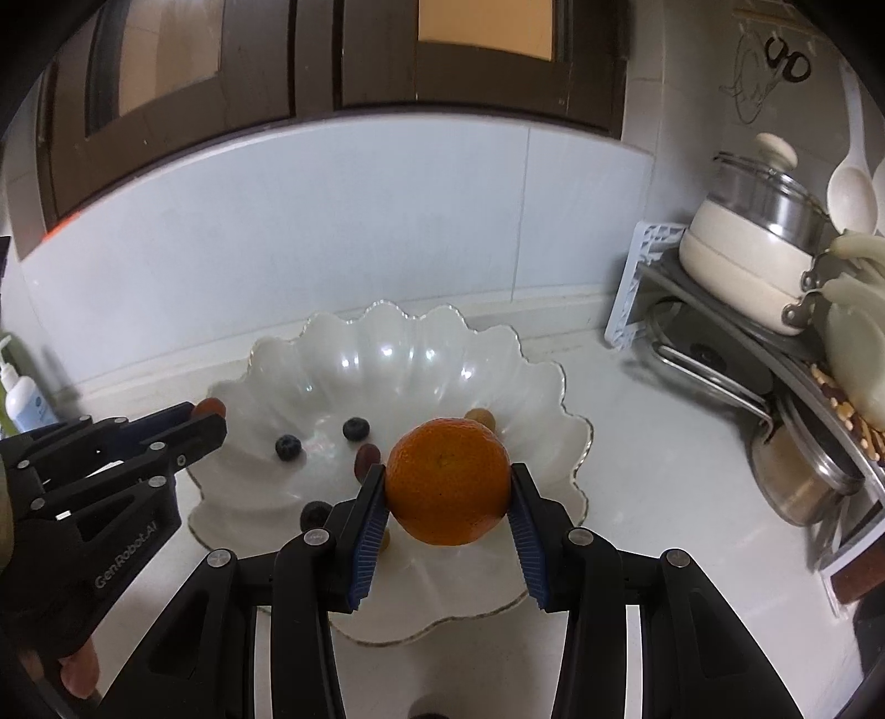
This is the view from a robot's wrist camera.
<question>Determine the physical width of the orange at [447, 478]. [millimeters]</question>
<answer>39 mm.</answer>
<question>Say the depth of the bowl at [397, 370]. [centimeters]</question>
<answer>32.0 cm.</answer>
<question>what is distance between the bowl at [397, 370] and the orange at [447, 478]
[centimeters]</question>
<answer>23.0 cm.</answer>
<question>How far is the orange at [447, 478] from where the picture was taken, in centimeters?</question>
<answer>9.8 cm.</answer>
